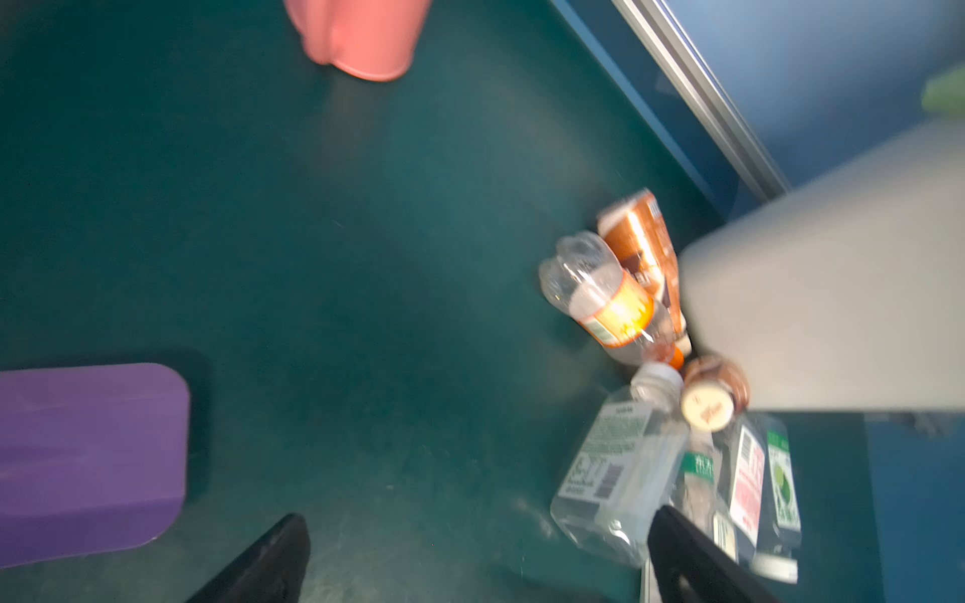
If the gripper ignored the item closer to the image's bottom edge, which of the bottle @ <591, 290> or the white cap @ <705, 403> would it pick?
The bottle
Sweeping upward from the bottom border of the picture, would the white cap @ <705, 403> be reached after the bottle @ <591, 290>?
No
